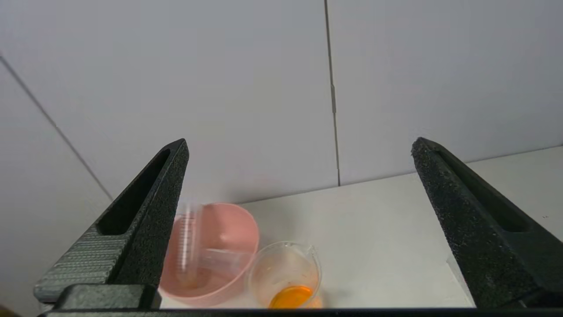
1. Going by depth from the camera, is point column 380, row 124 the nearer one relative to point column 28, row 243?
yes
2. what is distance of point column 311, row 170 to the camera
approx. 0.505 meters
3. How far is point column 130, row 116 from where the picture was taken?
approx. 0.411 meters
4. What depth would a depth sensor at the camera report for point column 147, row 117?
approx. 0.415 meters
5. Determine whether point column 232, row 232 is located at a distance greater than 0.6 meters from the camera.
no
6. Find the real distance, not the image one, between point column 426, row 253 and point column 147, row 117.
approx. 0.447 meters
